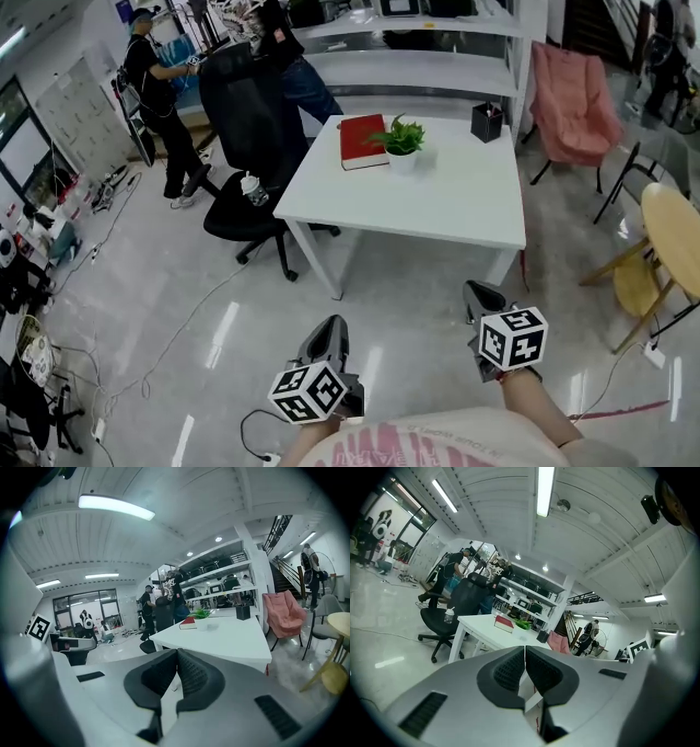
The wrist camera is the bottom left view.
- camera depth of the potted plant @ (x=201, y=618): 0.60 m
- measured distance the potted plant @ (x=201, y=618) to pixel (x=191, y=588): 1.53 m
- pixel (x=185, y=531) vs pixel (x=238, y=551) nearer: Pixel (x=238, y=551)
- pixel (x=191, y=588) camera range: 2.01 m
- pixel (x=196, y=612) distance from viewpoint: 0.61 m
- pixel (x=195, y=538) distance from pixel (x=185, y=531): 0.40 m
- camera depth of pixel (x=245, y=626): 0.48 m
